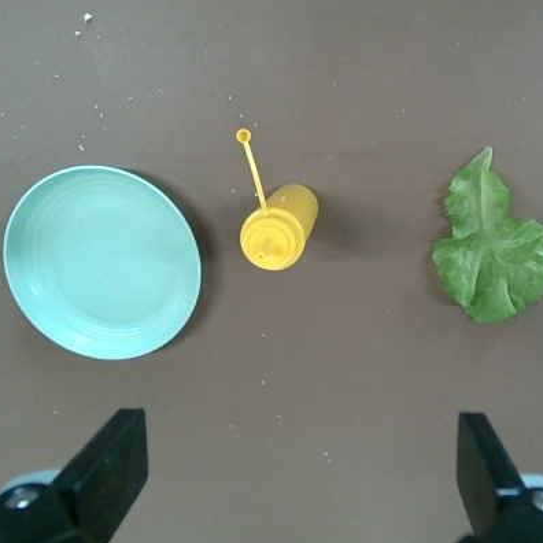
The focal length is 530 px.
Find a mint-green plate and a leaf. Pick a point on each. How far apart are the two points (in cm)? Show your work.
Mint-green plate: at (102, 263), depth ≈ 54.1 cm
Leaf: at (498, 263), depth ≈ 52.3 cm
Offset in the image plane ≈ 40.0 cm
Depth offset = 54.1 - 52.3 = 1.8 cm
Straight-line distance = √(offset in the image plane² + depth offset²) = √(40.0² + 1.8²) = 40.0 cm
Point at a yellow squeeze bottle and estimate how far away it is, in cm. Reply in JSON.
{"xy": [276, 232], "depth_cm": 37.6}
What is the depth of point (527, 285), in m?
0.530
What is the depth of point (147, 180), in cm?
52.7
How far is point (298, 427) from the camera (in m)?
0.579
